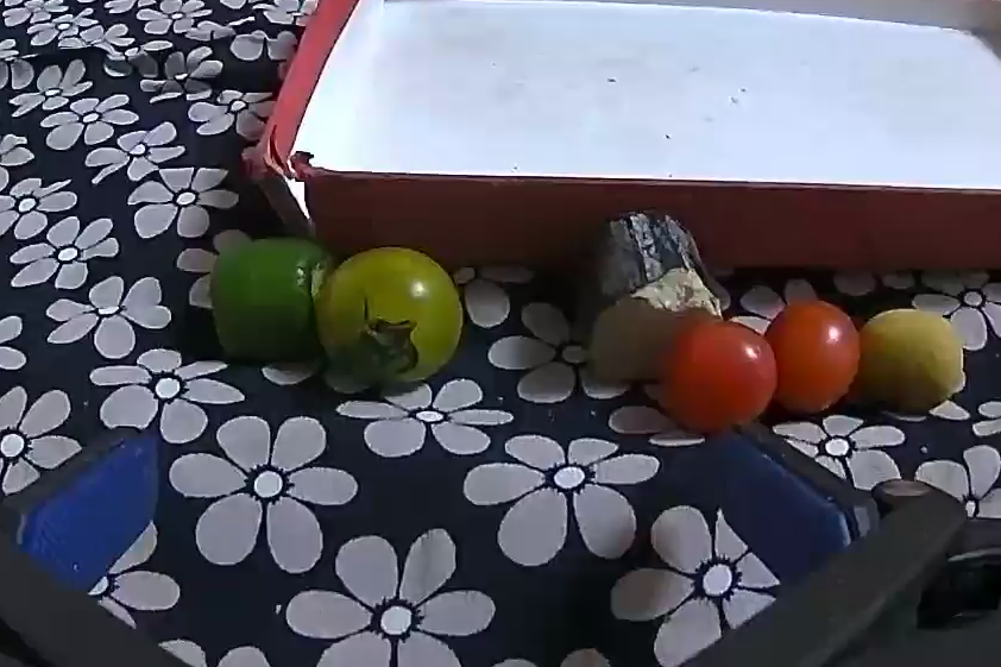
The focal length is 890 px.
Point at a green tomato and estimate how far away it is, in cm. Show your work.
Position in the image: (385, 308)
Edges: (316, 316), (461, 316)
Apparent size = 461 - 316 = 145 px
True size ≈ 3.4 cm
Depth = focal length * true size / apparent size = 890 * 3.4 / 145 = 20.9 cm
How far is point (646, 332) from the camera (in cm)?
20.0
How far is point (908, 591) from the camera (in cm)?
7.0
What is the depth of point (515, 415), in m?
0.202
